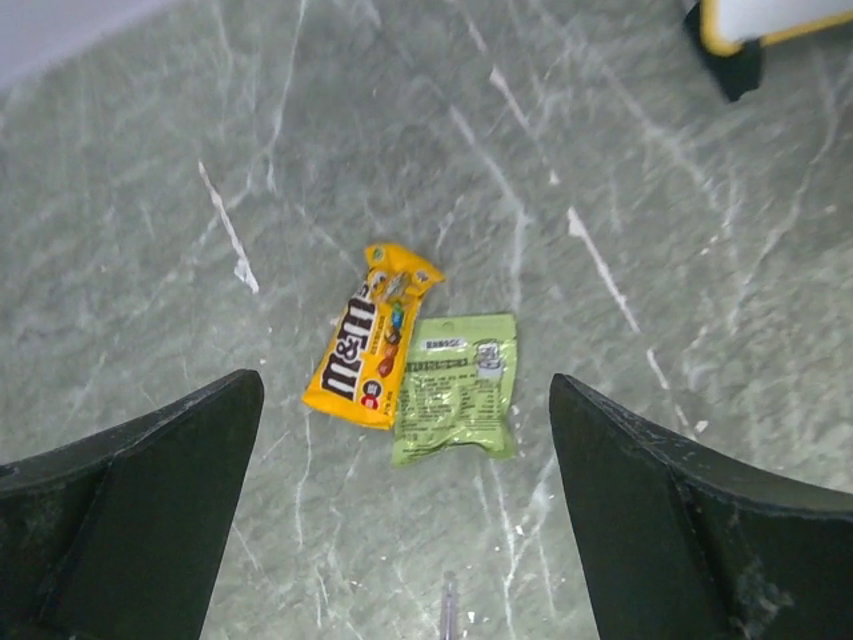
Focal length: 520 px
**Say whether the yellow packet at column 356, row 383 is left of the gripper. Return a boolean.**
true

**Work out how far left or right the green packet at column 460, row 366 is from the claw. Report lengths in metres.**
Around 0.021 metres right.

**Report the distance the yellow packet at column 356, row 383 lies ahead of the fingertips along the gripper's heading. Report lengths in metres.**
It's 0.110 metres.

